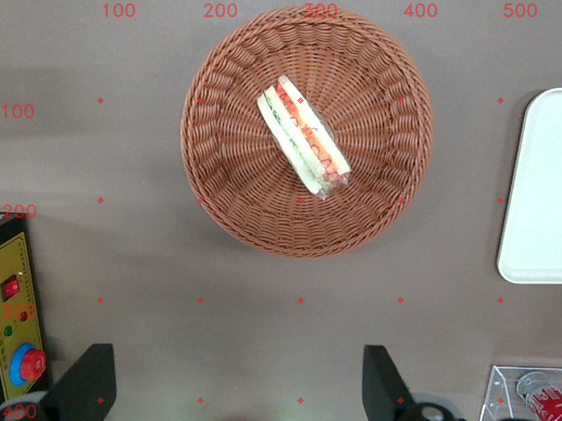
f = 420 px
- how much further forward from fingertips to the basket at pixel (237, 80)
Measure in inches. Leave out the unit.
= 14.9
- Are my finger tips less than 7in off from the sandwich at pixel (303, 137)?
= no
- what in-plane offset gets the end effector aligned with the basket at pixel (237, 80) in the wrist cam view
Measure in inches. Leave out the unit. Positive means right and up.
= [-1.2, 6.2]
